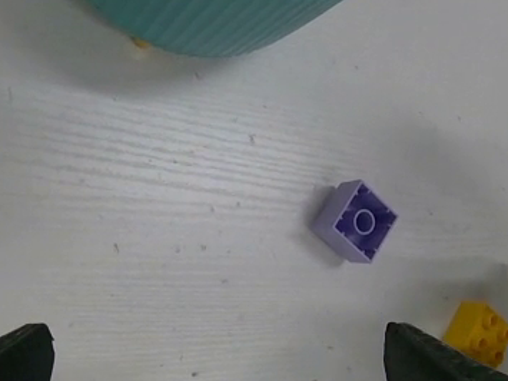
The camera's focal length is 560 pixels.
**Which of the image's two halves, left or right, should you print if you want the small purple brick at column 354, row 222 in the print?**
right

**Suppose two grippers wait at opposite side edges of the image. Which one, left or right, has the shorter reach to the yellow lego at column 478, row 331?**
right

**Suppose the yellow lego at column 478, row 331 leans over sideways onto the small purple brick at column 354, row 222. Which side of the yellow lego at column 478, row 331 should be propped, left or right, camera's view?**
left

**If you cropped rows off the bottom of the photo one at a time, which of the small purple brick at column 354, row 222 or the yellow lego at column 478, row 331 would disappear first?**
the yellow lego

**Reading the picture as a north-up map, is the small purple brick at column 354, row 222 further north than the yellow lego at column 478, row 331?**
yes

